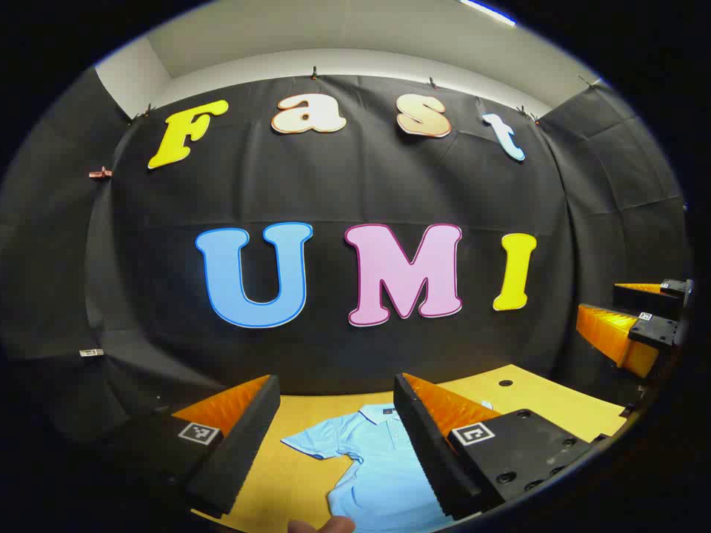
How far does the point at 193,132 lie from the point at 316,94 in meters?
0.499

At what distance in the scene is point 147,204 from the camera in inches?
21.18

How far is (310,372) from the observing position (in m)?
0.661

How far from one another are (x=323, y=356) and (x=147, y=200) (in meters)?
0.827

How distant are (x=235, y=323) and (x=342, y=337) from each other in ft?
1.036

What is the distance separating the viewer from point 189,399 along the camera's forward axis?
552 mm

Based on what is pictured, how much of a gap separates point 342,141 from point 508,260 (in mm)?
734

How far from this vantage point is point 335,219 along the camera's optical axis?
0.652m

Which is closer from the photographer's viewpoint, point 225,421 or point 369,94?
point 225,421

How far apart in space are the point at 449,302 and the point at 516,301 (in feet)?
1.025

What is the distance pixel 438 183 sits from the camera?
0.709m

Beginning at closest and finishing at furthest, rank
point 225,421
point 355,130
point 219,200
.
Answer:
point 225,421 < point 219,200 < point 355,130

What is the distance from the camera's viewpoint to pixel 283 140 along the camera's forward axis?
64.8 centimetres

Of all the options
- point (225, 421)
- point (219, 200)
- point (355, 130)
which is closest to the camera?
point (225, 421)

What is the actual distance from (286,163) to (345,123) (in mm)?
284

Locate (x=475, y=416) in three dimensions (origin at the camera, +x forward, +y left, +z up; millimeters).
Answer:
(76, -56, -75)

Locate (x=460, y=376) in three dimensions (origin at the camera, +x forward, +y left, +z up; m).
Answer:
(0.713, -0.388, -0.445)

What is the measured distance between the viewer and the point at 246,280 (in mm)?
603

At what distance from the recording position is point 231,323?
23.51 inches

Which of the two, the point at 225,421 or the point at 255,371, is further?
the point at 255,371

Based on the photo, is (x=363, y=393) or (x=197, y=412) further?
(x=363, y=393)

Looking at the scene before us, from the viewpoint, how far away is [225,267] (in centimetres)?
59.0

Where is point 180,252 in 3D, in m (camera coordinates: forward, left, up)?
(0.565, 0.518, 0.053)
